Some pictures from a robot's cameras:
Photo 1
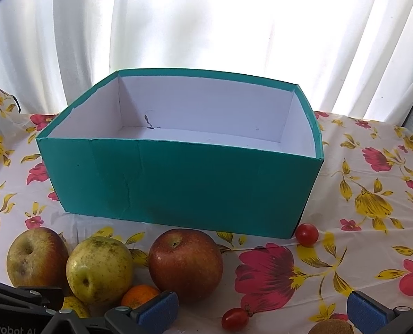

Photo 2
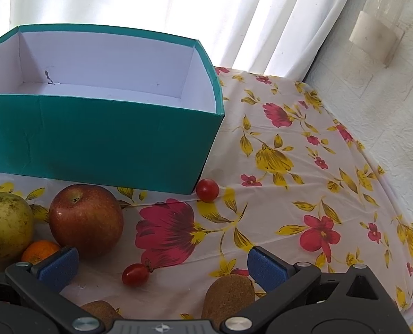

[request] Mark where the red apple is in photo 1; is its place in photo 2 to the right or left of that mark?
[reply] left
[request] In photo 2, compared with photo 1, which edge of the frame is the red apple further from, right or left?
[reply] right
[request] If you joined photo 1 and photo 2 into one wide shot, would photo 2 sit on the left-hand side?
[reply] no
